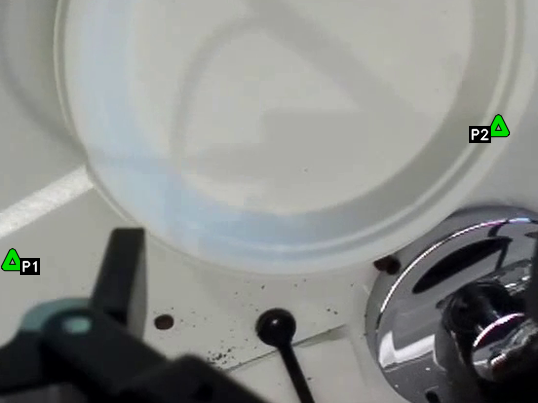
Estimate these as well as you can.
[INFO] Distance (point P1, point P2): 25.3 cm
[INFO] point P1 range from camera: 35.0 cm
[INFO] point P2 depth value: 37.0 cm
